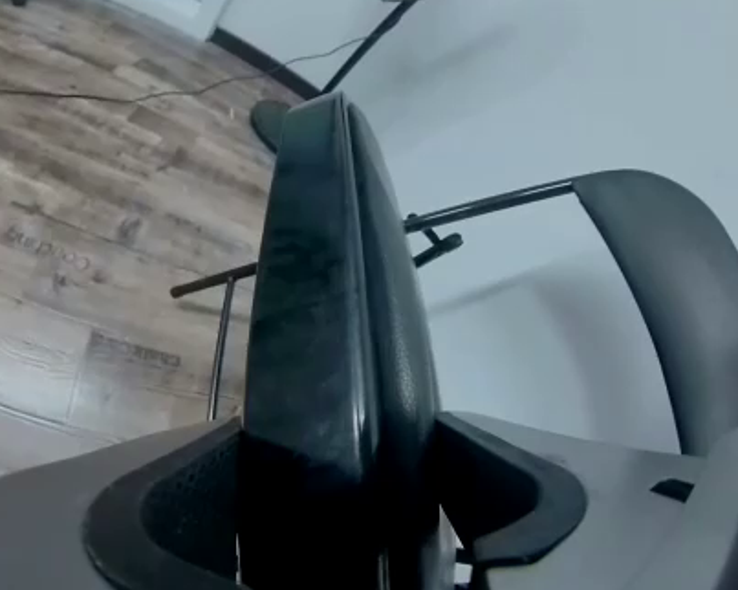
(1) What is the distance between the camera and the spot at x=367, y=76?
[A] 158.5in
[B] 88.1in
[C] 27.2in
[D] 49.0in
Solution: [D]
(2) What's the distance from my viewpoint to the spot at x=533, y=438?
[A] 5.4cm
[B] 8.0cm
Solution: [B]
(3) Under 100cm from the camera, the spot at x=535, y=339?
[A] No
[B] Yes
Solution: [B]
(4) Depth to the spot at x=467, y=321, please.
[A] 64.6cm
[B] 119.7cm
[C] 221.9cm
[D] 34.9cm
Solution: [A]
